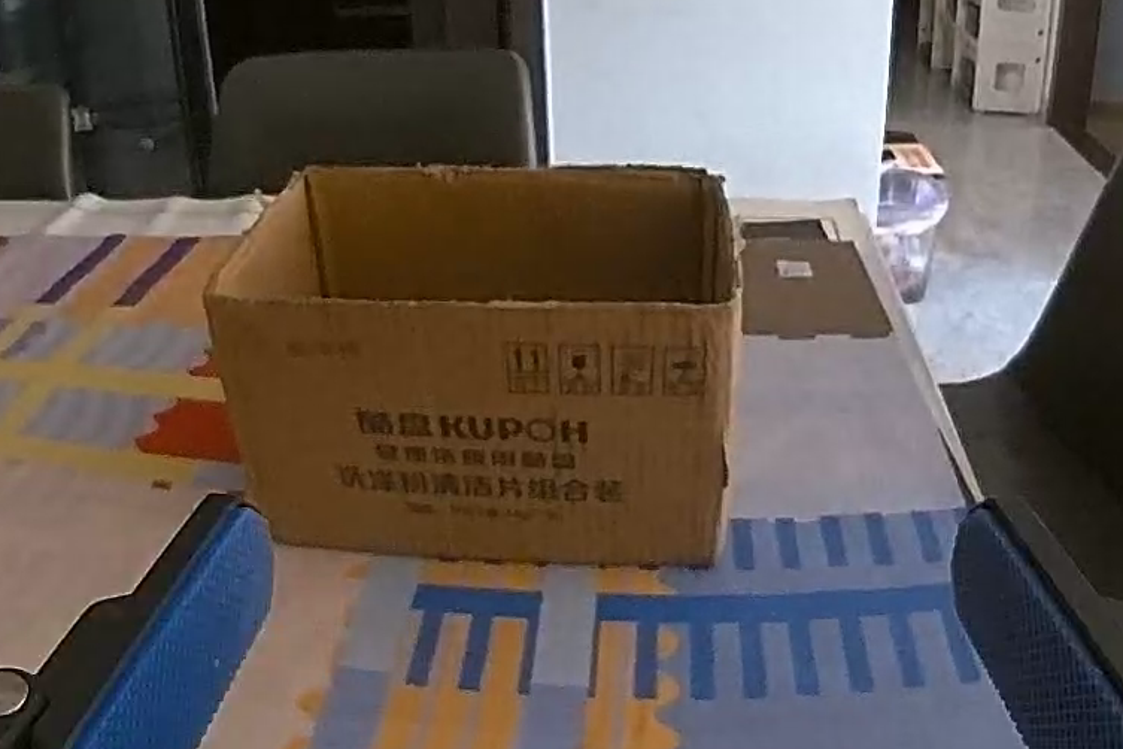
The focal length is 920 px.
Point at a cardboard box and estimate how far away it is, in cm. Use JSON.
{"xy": [489, 388], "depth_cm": 38.1}
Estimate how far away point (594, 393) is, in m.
0.378
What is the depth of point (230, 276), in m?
0.396
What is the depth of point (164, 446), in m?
0.510
